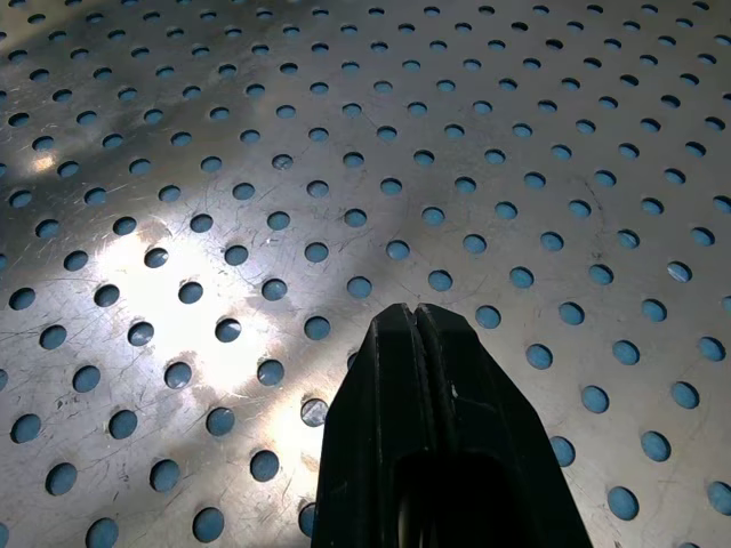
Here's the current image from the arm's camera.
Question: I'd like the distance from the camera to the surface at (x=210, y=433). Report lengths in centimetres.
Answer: 13.1 centimetres from the camera.

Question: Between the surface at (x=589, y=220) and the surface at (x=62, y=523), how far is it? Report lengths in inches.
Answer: Best guess: 7.6 inches.

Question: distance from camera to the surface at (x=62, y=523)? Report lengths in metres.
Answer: The camera is 0.121 metres from the surface at (x=62, y=523).

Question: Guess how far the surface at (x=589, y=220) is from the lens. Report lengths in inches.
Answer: Roughly 6.6 inches from the viewpoint.

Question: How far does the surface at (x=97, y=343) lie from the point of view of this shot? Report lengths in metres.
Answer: Estimated at 0.143 metres.

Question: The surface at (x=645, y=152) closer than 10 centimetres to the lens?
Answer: no

